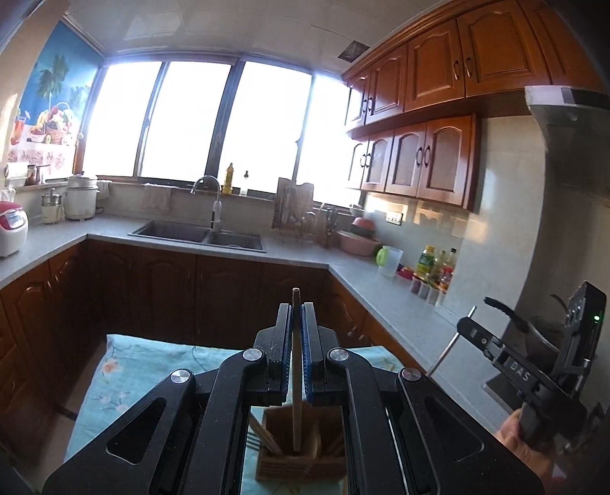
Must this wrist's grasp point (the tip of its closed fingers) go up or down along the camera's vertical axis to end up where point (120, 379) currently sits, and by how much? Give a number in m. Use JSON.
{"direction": "down", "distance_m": 0.234}

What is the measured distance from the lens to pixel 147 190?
1425 millimetres

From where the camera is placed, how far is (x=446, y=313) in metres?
0.807

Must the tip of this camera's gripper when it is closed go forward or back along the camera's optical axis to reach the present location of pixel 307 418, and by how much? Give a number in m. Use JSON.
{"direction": "forward", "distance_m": 0.126}

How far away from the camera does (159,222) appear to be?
1449 mm

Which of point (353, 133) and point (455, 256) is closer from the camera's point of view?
point (455, 256)

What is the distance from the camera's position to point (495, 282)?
0.604 metres

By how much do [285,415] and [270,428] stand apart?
27 millimetres

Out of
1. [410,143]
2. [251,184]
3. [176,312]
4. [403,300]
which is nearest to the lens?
[403,300]

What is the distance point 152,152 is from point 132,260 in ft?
3.356

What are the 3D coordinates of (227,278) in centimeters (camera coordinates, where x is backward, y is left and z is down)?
(-119.5, 34.5, 15.0)

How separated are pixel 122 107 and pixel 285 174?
160.1 cm

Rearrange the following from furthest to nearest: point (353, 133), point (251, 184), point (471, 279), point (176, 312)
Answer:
point (251, 184) → point (353, 133) → point (176, 312) → point (471, 279)

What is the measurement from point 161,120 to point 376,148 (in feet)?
5.498

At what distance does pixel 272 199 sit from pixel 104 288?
131.1 centimetres

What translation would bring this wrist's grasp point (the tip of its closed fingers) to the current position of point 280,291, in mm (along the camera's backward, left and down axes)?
(-1148, 70, 195)

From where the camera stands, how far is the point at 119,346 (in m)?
0.416

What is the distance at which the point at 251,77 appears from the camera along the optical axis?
5.071 ft

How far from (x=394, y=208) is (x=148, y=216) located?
1.806m

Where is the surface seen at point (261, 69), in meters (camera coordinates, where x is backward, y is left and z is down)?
(-1.539, 0.272, -1.524)

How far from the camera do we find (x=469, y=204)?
28.39 inches

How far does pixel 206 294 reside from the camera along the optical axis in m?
1.193

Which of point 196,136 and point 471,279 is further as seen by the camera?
point 196,136

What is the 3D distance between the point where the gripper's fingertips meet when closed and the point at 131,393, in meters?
0.443

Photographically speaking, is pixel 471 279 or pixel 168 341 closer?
pixel 471 279

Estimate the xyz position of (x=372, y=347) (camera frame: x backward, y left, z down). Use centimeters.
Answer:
(-66.9, -24.9, 30.9)

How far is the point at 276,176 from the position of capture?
5.937 ft
